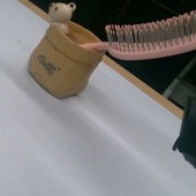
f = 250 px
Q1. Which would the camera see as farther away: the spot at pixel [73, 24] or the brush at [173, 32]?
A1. the spot at pixel [73, 24]

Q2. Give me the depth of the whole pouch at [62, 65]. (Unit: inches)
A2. 11.6 inches

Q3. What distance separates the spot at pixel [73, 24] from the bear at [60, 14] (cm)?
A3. 5.0 centimeters

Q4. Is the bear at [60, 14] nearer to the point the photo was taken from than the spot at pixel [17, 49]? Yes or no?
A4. yes

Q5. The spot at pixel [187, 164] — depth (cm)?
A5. 34.7 centimeters

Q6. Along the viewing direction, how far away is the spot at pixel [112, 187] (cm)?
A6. 24.6 centimeters

